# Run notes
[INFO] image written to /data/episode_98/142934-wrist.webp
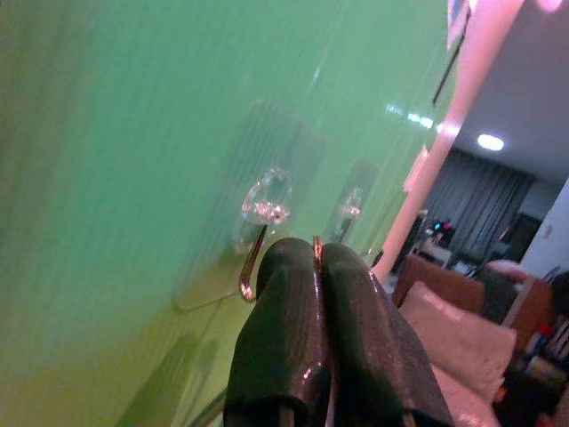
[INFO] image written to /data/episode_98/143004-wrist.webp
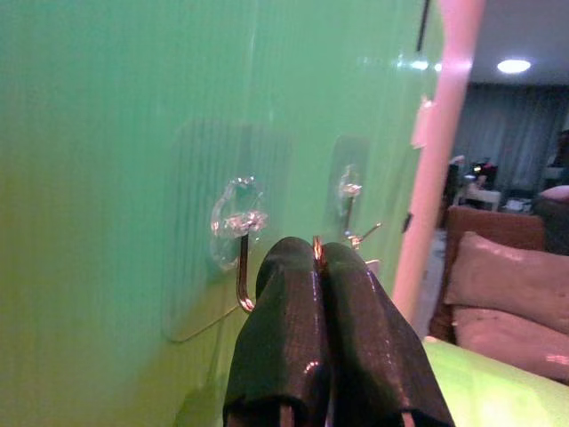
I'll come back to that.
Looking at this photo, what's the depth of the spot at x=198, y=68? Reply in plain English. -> The camera is separated from the spot at x=198, y=68 by 0.089 m.
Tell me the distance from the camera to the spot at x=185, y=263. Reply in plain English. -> The spot at x=185, y=263 lies at roughly 0.099 m from the camera.
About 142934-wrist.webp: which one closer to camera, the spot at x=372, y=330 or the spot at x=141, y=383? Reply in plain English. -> Measured from the camera, the closer of the spot at x=372, y=330 and the spot at x=141, y=383 is the spot at x=372, y=330.
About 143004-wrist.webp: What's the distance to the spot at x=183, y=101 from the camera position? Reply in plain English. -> Looking through the camera, the spot at x=183, y=101 is about 0.087 m away.
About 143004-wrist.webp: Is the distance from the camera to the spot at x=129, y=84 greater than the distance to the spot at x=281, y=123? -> No
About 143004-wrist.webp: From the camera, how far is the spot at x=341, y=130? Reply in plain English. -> The image puts the spot at x=341, y=130 at a depth of 0.175 m.
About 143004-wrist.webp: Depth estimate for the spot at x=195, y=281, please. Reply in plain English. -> Along the camera's viewing axis, the spot at x=195, y=281 is 0.104 m out.
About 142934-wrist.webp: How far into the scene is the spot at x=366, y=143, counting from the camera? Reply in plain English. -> From the look of it, the spot at x=366, y=143 is 0.180 m from the camera.
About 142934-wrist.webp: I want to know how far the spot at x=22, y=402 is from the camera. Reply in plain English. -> Looking through the camera, the spot at x=22, y=402 is about 0.069 m away.
